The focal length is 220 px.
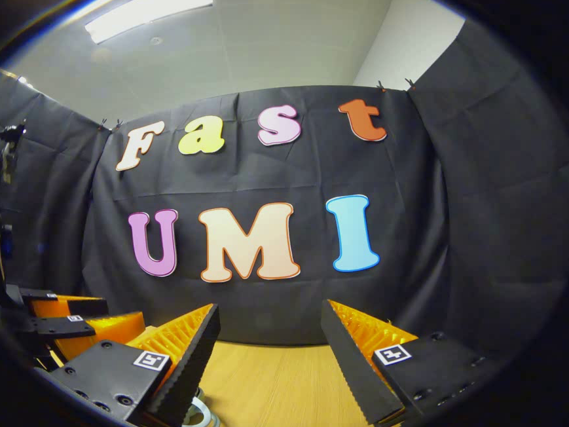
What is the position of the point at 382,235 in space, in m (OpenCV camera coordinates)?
(0.374, 0.093, 0.732)

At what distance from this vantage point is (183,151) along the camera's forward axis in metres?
0.861

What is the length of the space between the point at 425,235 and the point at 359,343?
850 millimetres

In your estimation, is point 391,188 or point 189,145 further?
point 189,145

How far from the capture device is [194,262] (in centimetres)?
72.2

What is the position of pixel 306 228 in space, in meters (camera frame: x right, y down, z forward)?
(0.080, 0.061, 0.761)

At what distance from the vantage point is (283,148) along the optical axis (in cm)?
85.2

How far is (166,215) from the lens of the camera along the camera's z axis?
0.739 m

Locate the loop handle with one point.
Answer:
(200, 417)

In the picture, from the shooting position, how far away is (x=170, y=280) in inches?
27.69

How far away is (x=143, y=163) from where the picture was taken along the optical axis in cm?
84.7

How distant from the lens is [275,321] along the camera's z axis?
682 mm

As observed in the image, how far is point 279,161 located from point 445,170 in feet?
2.510

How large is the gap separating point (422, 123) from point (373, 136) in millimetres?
338

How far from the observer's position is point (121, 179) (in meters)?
0.822

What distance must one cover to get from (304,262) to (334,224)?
0.193 meters

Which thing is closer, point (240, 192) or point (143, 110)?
point (240, 192)

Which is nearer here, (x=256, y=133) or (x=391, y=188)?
(x=391, y=188)
